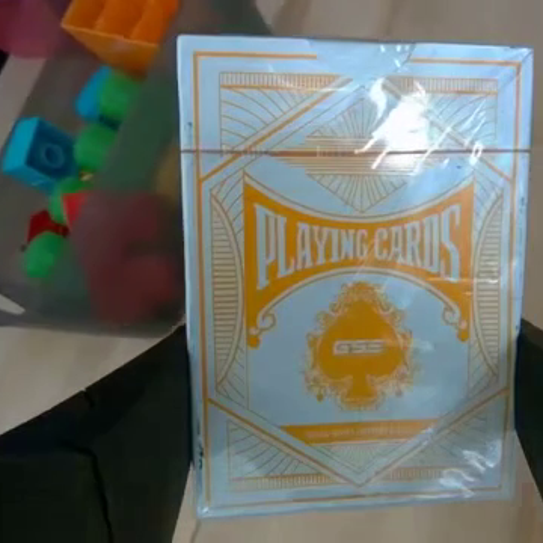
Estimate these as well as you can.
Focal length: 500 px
* **the pack breadth (millimeters):** 63
* **the pack distance from viewpoint (millimeters):** 96
